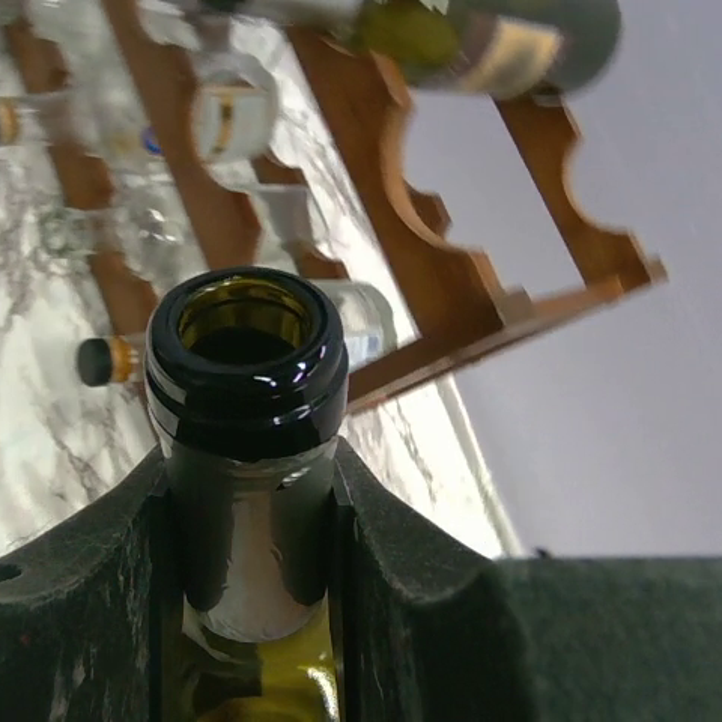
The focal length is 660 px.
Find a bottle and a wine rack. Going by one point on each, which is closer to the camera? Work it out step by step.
Bottle: pixel (274, 452), depth: about 8.8 cm
Wine rack: pixel (479, 315), depth: about 26.1 cm
Depths: 8.8 < 26.1
Closer to the camera: bottle
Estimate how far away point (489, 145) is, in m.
0.65
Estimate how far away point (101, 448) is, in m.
0.42
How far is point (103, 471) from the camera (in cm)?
41.1
